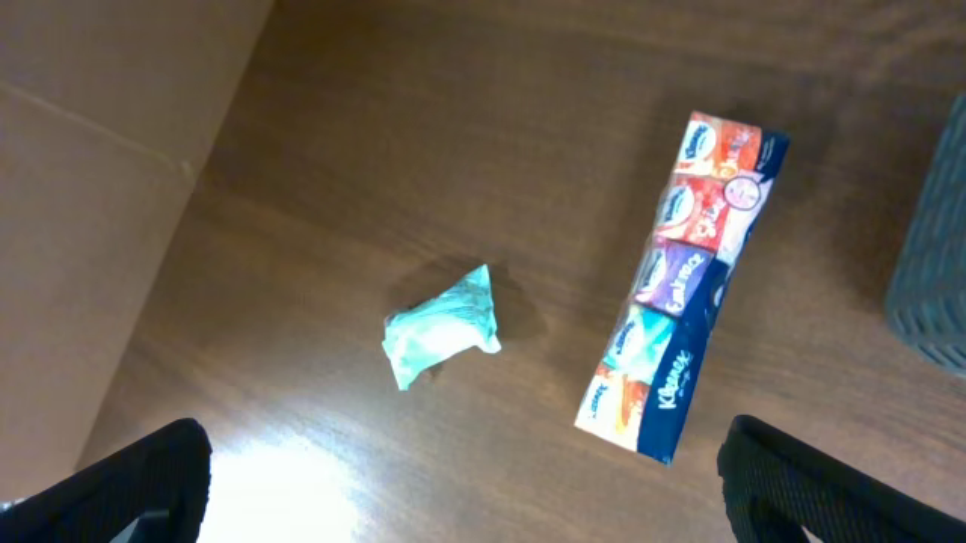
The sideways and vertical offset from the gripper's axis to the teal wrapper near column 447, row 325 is 3.2 centimeters left and 15.9 centimeters down.
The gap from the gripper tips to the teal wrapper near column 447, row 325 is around 33.8 centimeters.
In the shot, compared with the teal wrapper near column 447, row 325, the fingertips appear lower.
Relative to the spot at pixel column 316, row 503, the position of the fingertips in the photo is higher.
